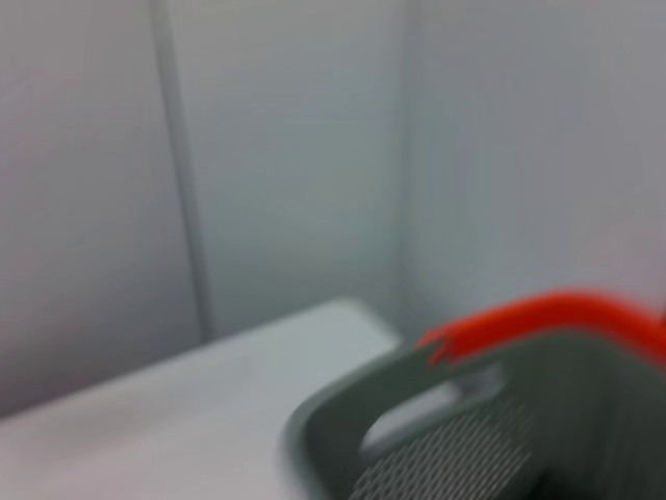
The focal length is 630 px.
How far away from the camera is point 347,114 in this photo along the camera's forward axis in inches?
30.21

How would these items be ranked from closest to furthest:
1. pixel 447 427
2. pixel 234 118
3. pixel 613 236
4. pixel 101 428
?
pixel 447 427 → pixel 613 236 → pixel 101 428 → pixel 234 118

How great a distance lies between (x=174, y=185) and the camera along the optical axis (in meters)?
0.739

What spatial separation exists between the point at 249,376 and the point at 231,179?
24.0cm

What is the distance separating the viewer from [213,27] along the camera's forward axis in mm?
673

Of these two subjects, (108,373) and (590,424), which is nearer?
(590,424)

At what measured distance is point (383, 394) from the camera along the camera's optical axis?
1.272 ft

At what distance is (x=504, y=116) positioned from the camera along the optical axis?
0.615m

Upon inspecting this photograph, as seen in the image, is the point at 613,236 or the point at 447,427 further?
the point at 613,236

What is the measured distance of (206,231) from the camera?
0.779m

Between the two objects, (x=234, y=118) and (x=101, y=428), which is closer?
(x=101, y=428)

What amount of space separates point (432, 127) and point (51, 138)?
0.419 meters

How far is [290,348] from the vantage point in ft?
2.311

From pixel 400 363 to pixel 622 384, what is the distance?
0.178 m

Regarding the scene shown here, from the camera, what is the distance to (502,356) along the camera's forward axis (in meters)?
0.436

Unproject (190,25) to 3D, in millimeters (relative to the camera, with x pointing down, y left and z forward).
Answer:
(-238, 155, 664)

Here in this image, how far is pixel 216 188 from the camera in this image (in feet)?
2.484

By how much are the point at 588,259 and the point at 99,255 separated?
53.5 cm

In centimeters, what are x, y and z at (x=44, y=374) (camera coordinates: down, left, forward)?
(14.9, 36.4, 78.6)

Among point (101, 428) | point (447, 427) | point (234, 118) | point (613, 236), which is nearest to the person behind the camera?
point (447, 427)

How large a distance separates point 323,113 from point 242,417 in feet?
1.195

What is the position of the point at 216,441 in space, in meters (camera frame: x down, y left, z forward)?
(0.175, 0.114, 0.592)

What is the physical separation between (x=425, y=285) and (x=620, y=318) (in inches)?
16.33
